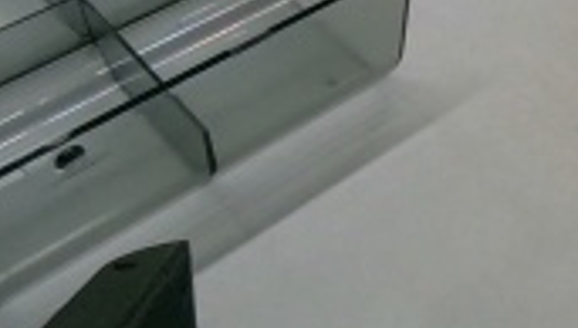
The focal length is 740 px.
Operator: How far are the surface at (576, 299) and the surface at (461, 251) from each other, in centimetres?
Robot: 3.0cm.
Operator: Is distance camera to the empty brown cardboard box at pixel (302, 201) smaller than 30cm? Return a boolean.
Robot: This photo doesn't show any empty brown cardboard box.
